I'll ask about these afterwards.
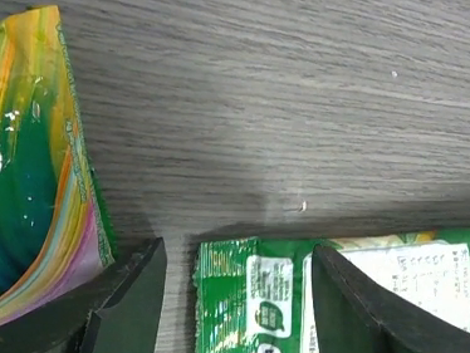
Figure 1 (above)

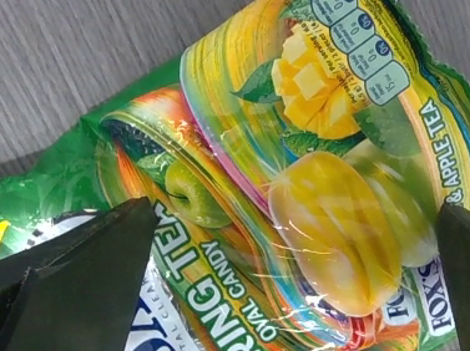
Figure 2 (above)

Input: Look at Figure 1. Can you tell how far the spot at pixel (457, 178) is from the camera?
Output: 0.197m
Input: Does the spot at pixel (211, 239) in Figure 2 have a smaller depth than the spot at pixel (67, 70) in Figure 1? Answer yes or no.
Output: no
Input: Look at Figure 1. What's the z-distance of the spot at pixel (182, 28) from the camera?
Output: 0.132m
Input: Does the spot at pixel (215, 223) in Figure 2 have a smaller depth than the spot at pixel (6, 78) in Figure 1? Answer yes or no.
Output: no
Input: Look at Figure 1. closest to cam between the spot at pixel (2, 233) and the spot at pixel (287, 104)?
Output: the spot at pixel (2, 233)
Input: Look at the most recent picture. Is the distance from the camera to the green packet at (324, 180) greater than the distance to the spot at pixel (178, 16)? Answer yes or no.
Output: no
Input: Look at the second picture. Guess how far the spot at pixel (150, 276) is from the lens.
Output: 0.143m
